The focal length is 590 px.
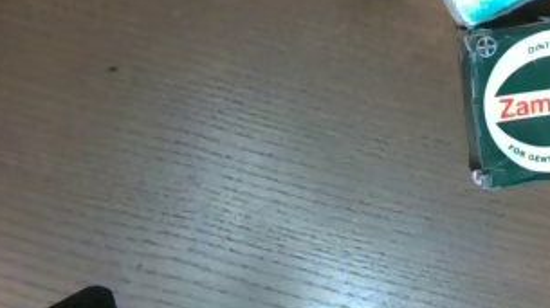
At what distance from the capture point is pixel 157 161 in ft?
0.866

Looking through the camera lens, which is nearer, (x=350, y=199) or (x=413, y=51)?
(x=413, y=51)

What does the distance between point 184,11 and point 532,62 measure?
13.9cm

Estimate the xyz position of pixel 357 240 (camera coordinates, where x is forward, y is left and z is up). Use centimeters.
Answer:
(25.9, -3.7, -3.8)

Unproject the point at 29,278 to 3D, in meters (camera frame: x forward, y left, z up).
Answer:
(0.288, 0.105, -0.054)

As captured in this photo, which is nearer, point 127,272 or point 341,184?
point 341,184

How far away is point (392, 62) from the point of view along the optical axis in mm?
236

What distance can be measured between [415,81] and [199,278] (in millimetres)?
129

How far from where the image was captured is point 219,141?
0.843ft

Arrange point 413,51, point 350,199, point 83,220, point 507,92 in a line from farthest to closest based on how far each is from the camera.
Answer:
point 83,220, point 350,199, point 413,51, point 507,92

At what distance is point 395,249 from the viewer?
257 mm

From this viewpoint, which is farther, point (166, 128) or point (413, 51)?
point (166, 128)

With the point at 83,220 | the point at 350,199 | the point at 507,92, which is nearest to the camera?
the point at 507,92

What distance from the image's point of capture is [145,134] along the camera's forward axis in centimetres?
26.2

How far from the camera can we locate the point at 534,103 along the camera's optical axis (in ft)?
0.681

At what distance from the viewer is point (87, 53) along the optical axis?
25.6cm

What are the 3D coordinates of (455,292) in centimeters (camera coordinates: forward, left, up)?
(25.8, -8.1, -6.3)

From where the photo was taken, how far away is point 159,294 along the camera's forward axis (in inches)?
11.03

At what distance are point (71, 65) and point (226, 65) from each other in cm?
6.3

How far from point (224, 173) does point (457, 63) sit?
0.357 feet

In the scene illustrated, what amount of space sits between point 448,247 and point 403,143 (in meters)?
0.052

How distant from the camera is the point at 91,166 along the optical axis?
0.883ft

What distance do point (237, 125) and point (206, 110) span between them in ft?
0.046
